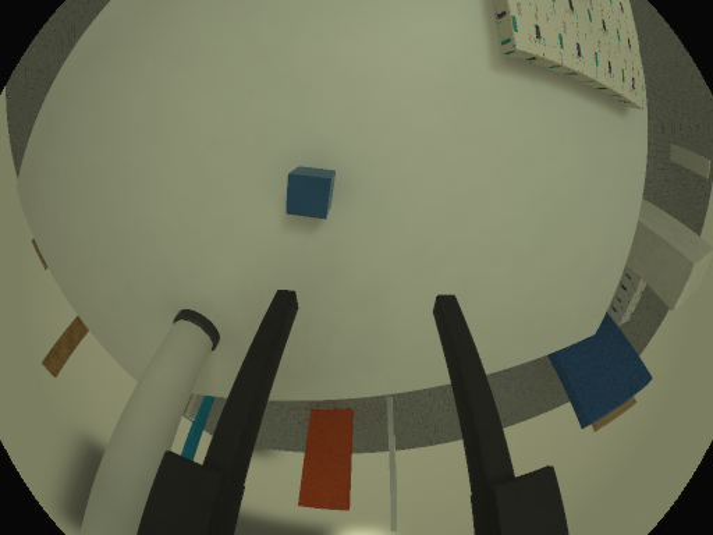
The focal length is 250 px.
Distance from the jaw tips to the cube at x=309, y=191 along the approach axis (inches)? 4.5 in
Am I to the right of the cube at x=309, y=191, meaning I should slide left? Yes
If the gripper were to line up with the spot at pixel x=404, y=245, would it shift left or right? Right
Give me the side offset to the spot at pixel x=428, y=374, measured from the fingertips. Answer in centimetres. Right: 11.8 cm
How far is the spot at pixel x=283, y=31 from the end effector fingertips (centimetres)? 24.6 cm
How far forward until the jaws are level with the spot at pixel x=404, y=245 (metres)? 0.156 m
